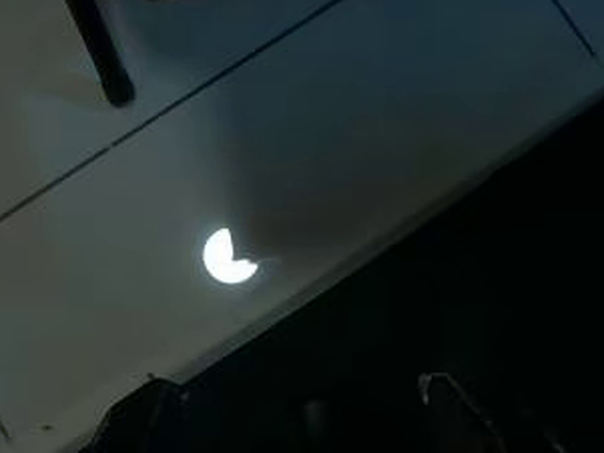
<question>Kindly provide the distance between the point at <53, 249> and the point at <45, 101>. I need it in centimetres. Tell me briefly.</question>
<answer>About 13.2 centimeters, straight-line.</answer>
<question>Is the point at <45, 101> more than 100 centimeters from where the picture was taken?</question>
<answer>no</answer>
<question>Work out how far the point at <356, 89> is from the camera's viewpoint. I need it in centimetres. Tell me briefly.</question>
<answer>71.7 centimeters, roughly.</answer>
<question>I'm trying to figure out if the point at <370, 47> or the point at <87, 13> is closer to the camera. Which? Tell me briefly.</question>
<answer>The point at <87, 13> is the nearer one.</answer>
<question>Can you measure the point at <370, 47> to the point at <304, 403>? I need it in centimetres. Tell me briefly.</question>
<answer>roughly 31.2 centimeters</answer>
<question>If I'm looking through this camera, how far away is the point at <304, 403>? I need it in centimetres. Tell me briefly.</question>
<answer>About 69.0 centimeters.</answer>
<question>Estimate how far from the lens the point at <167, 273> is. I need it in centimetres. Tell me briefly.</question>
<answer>The camera is 70.7 centimeters from the point at <167, 273>.</answer>
